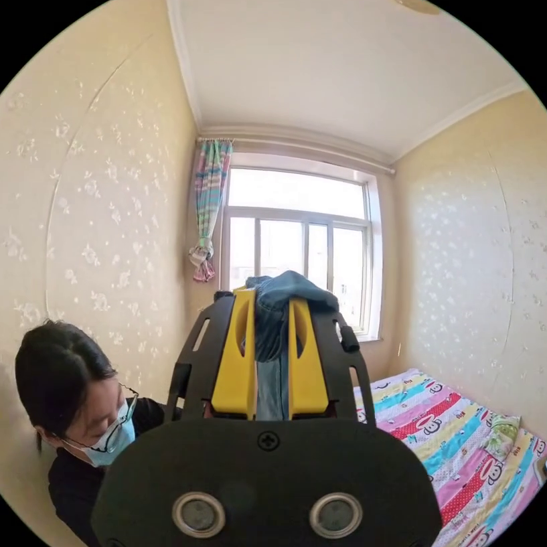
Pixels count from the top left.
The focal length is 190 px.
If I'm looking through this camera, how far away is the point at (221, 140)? 1.62m
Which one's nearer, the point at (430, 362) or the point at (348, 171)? the point at (430, 362)
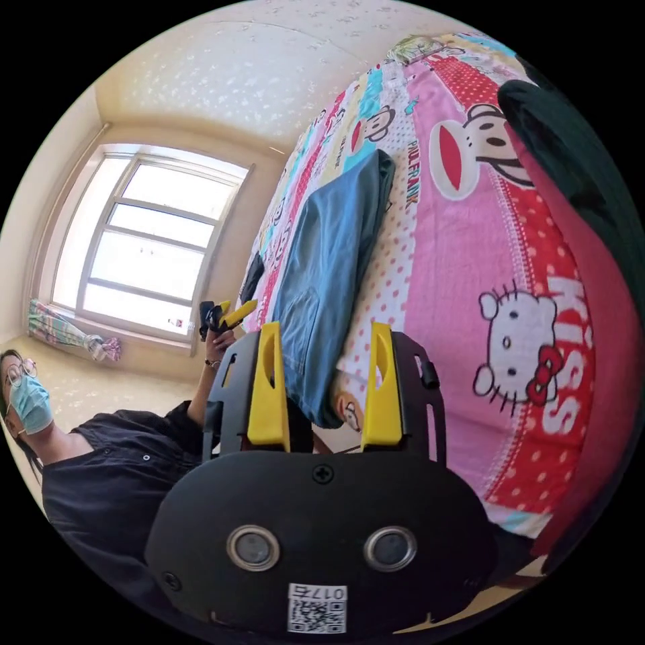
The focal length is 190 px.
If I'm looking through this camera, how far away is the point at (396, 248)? 0.19m
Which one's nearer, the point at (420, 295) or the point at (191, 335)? the point at (420, 295)
